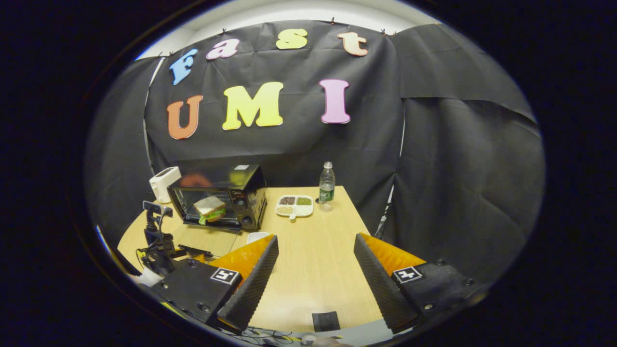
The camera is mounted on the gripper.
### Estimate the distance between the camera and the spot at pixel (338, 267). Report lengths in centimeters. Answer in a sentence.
The spot at pixel (338, 267) has a depth from the camera of 35.5 centimetres.

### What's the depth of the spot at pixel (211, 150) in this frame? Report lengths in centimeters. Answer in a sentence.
From where the picture was taken, the spot at pixel (211, 150) is about 74.7 centimetres away.

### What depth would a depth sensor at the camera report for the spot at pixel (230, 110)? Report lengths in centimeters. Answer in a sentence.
The depth of the spot at pixel (230, 110) is 70.2 centimetres.

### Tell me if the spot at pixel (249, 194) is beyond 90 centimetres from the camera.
no

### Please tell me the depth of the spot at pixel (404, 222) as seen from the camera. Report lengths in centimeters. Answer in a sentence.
Relative to the camera, the spot at pixel (404, 222) sits at a depth of 76.8 centimetres.

